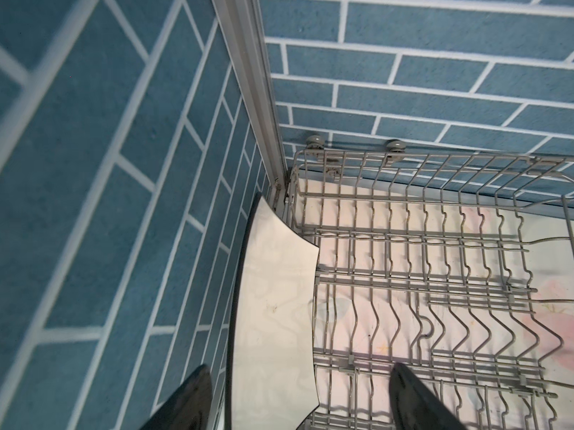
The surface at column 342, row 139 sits 38.8 centimeters from the camera.
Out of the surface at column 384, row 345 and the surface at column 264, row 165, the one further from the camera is the surface at column 264, row 165.
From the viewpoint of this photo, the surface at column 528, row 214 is 38.5 centimeters away.
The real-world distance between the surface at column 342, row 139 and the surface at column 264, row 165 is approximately 14.2 centimeters.
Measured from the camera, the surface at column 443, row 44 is 23.7 centimeters away.
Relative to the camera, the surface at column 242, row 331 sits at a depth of 17.4 centimeters.
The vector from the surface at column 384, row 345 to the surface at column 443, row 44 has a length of 35.6 centimeters.
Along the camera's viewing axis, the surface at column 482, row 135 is 31.9 centimeters out.
